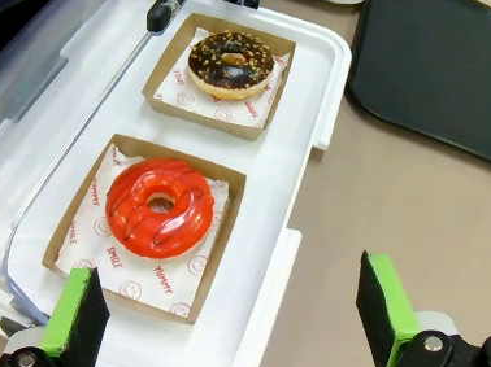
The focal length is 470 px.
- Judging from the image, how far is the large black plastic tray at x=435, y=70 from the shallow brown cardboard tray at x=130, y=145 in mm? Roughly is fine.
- About 410 millimetres
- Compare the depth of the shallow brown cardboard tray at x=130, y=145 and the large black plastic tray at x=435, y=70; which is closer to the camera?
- The shallow brown cardboard tray
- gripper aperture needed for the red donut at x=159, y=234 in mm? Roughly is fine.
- About 86 millimetres
